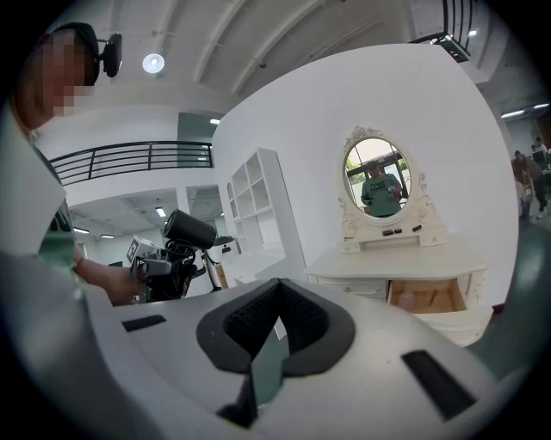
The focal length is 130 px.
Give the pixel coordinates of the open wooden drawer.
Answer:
[426,296]

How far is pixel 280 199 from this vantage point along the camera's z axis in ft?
4.385

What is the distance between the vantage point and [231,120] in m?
2.188

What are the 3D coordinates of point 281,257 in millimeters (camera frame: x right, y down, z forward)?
(28, 411, 1276)

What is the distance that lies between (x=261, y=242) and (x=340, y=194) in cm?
132.7

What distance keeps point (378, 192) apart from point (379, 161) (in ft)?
0.722

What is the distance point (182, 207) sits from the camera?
256.8cm

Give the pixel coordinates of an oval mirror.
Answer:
(379, 183)

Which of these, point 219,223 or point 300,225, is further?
point 219,223

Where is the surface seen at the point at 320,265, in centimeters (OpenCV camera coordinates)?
(29.3, 33.6, 84.6)

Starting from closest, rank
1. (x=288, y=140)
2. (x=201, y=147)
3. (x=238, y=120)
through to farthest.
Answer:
1. (x=288, y=140)
2. (x=238, y=120)
3. (x=201, y=147)

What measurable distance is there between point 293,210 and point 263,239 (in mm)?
756

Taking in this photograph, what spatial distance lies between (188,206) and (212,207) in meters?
1.520

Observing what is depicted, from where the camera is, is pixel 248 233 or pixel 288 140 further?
pixel 248 233

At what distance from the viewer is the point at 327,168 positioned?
1.026m

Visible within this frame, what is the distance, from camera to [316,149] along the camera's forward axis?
1068 millimetres

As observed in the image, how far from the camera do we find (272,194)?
128.5 cm

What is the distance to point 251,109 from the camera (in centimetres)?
165.3

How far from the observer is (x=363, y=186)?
2.787 ft
